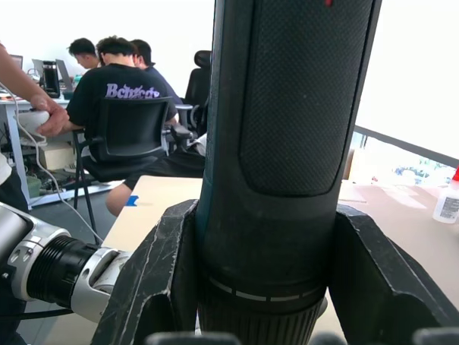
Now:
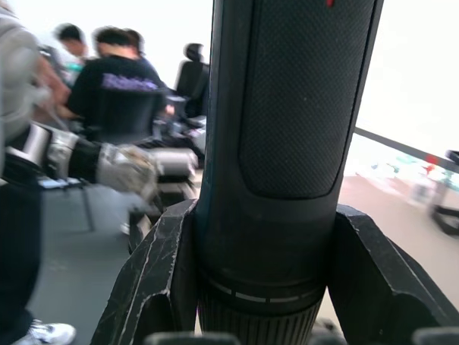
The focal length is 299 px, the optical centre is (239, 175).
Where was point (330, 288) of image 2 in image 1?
on the gripper
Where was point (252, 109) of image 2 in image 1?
on the gripper
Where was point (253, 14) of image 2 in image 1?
on the gripper
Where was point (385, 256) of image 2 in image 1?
on the gripper
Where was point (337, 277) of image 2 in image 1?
on the gripper
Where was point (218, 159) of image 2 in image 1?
on the gripper
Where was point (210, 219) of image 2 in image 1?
on the gripper
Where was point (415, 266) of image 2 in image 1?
on the gripper
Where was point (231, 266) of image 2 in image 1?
on the gripper
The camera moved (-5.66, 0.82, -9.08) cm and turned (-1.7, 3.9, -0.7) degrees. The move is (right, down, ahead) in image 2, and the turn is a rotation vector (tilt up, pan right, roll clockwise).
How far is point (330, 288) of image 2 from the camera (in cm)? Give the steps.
Same point in image 1: it moves with the camera, so can't triangulate
Estimated depth ≈ 8.5 cm
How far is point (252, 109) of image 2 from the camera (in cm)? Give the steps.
Same point in image 1: it moves with the camera, so can't triangulate
Estimated depth ≈ 6.1 cm
